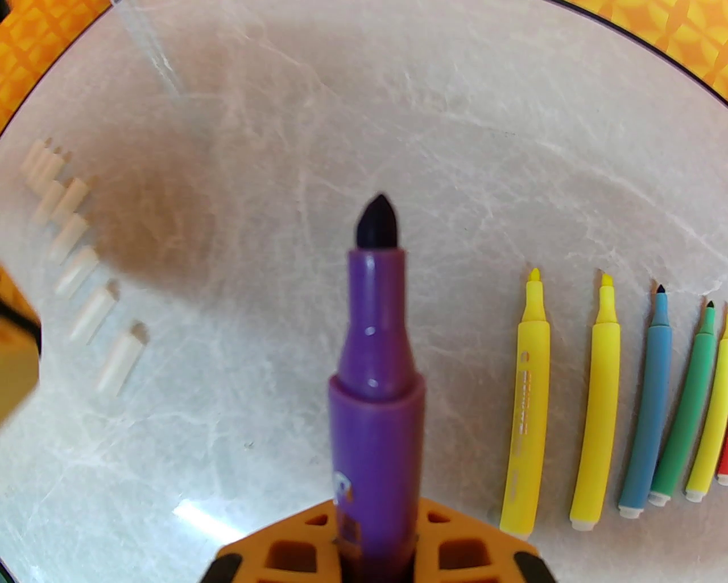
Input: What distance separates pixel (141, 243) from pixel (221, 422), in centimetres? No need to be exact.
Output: About 11 centimetres
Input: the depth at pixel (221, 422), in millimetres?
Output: About 164 millimetres
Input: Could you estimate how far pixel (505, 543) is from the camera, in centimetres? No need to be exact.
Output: About 6 centimetres
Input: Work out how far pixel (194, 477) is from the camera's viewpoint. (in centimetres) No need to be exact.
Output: About 16 centimetres
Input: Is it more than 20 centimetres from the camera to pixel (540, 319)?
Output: No
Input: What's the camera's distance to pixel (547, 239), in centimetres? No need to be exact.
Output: About 18 centimetres
